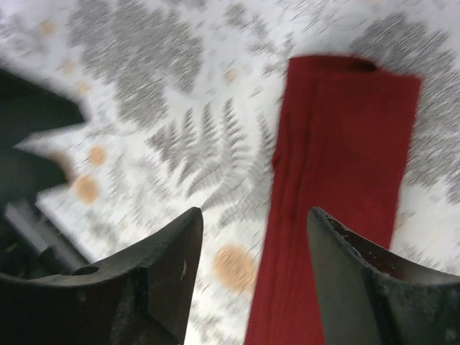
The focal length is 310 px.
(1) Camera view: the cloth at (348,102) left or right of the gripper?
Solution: The answer is right.
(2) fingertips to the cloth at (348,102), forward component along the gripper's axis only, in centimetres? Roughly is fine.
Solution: Roughly 8 cm ahead of the tips.
